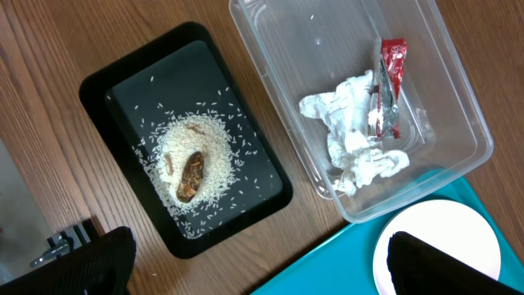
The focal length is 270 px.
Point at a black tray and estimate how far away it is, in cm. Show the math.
Location: (178, 60)
Edges: (136, 51), (236, 232)
Apparent size = √((236 − 136)² + (232 − 51)²) = 207 px
Physical size ≈ 28.2 cm
Depth = focal length × physical size ÷ apparent size = 270 × 28.2 ÷ 207 = 36.8 cm
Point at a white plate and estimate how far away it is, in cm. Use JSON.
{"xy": [440, 221], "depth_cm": 39.3}
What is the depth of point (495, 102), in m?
0.40
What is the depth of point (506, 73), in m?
0.40
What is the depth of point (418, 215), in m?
0.39
